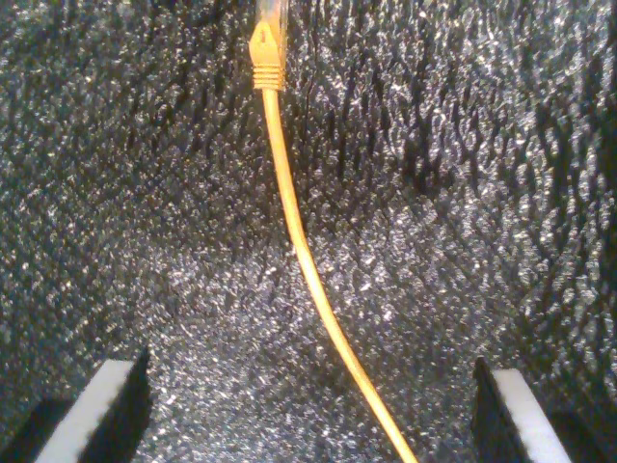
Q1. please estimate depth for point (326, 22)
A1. 24.2 centimeters.

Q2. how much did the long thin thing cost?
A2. can't tell from the photo

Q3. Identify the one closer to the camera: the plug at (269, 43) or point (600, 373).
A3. The plug at (269, 43).

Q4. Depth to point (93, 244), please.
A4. 25.4 centimeters.

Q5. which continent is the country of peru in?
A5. peru is in south america.

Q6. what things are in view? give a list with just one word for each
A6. cable, plug, surface, gripper

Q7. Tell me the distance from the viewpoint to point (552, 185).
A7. 27.0 centimeters.

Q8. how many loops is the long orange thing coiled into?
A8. none, it's just gently curved

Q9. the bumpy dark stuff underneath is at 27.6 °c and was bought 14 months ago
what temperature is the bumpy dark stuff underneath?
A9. it's at 27.6 °c.

